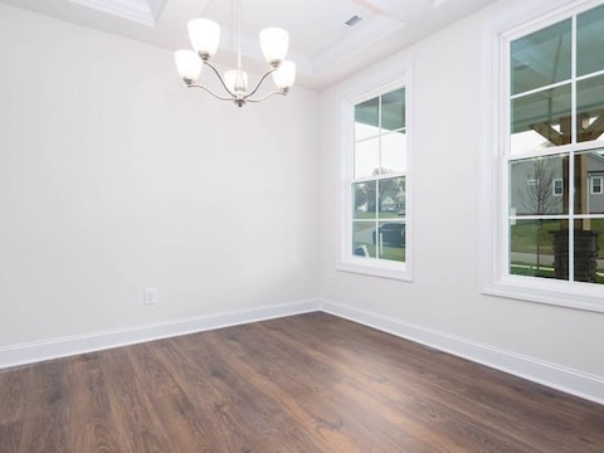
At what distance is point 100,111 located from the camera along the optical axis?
3.03m

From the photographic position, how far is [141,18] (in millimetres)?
2882

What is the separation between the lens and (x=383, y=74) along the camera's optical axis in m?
3.42

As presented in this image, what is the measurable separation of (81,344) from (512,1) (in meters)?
4.19

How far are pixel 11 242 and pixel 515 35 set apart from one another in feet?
13.2

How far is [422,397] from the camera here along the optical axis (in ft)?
6.86

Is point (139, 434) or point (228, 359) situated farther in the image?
point (228, 359)

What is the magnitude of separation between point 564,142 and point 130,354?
3.58 meters

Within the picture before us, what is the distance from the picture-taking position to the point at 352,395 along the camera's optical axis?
7.02ft

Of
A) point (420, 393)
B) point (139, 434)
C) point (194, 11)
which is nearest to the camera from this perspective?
point (139, 434)

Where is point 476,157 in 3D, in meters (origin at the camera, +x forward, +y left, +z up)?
(2.61, -1.34, 0.52)

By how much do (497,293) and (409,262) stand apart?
0.81 metres

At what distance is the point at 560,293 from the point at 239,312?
283 centimetres

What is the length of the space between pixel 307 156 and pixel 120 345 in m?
2.72

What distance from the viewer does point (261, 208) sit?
3886 mm

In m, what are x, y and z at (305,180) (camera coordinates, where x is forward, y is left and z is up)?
(4.19, -0.05, 0.55)

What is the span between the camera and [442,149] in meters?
2.85

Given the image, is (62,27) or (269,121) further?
(269,121)

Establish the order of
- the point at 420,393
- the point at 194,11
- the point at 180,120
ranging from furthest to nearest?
the point at 180,120
the point at 194,11
the point at 420,393

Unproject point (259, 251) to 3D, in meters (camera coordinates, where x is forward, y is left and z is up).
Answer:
(3.87, 0.45, -0.27)

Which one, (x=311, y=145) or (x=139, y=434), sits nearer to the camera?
(x=139, y=434)

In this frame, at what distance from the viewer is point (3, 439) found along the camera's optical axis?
1.81 meters

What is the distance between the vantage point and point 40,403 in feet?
7.07
